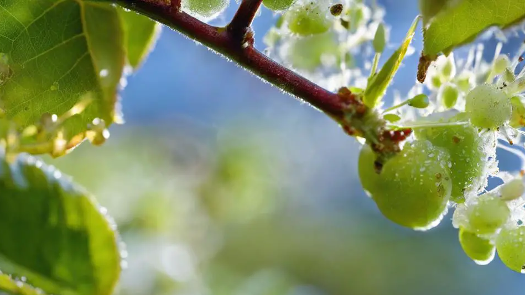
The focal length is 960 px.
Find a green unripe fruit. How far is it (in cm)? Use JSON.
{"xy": [414, 186], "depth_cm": 10.9}
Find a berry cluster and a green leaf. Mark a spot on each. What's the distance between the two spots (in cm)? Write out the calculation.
Berry cluster: at (470, 162), depth ≈ 11.1 cm
Green leaf: at (388, 70), depth ≈ 10.9 cm
Gap in the image plane ≈ 1.4 cm
Depth gap = 11.1 - 10.9 = 0.2 cm
Straight-line distance = √(gap in the image plane² + depth gap²) = √(1.4² + 0.2²) = 1.4 cm
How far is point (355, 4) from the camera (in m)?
0.122
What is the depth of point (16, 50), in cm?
11.8
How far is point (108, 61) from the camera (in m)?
0.123
